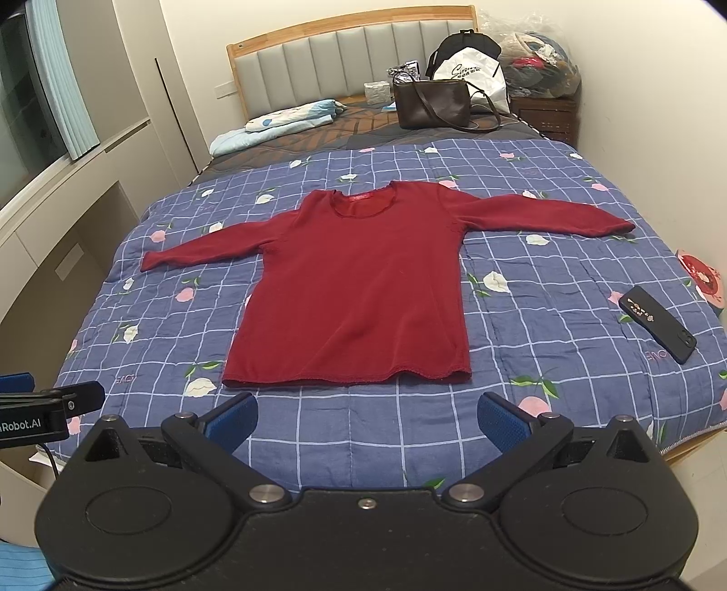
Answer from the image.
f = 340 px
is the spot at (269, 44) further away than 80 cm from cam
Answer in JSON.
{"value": true}
